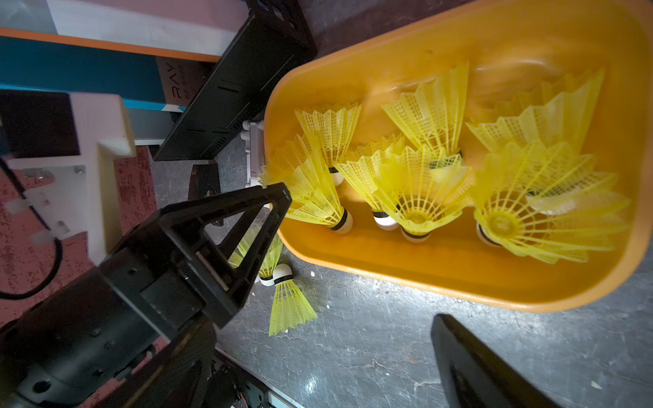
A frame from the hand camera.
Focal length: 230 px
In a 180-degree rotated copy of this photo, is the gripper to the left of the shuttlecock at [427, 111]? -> no
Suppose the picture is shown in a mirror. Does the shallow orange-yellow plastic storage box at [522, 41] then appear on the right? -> no
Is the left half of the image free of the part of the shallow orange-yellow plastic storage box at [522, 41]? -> yes
